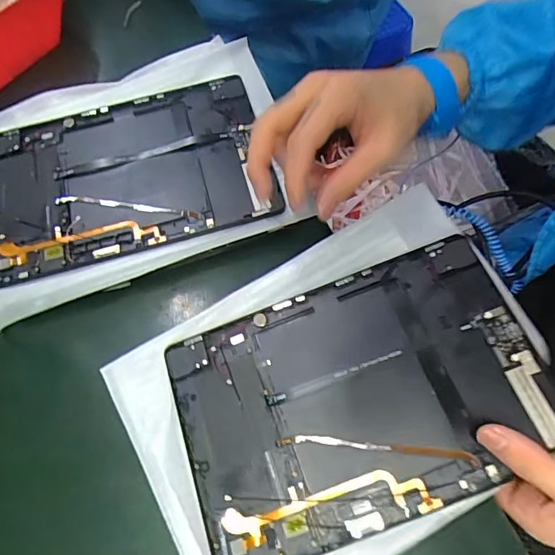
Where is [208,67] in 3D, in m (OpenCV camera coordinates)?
(-0.065, -0.199, 0.430)

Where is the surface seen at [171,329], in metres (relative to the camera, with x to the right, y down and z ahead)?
(-0.080, 0.039, 0.354)

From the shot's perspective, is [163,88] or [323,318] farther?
[163,88]

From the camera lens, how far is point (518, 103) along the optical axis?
1.111 ft

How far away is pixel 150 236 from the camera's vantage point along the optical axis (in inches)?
14.10

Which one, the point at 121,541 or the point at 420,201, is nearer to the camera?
the point at 121,541

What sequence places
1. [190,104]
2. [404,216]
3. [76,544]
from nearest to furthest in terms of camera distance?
[76,544], [404,216], [190,104]

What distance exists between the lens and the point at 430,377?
31.5 centimetres

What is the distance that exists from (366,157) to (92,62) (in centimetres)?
36.3

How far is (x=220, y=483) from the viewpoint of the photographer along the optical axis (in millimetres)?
309

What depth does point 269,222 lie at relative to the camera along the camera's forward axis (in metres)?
0.363

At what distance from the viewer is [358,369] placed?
1.062ft

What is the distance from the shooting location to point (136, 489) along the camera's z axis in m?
0.315

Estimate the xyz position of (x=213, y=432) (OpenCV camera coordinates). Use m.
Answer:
(-0.044, 0.104, 0.322)

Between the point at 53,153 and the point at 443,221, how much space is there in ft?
1.074

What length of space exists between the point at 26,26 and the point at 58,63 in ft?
0.176

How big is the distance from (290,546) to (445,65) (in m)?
0.340

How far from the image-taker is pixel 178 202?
1.231ft

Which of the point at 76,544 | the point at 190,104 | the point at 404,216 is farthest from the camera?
the point at 190,104

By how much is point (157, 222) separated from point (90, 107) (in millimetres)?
138

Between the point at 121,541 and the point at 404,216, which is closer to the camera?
the point at 121,541

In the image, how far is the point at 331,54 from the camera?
0.828m

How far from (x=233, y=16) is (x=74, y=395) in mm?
577
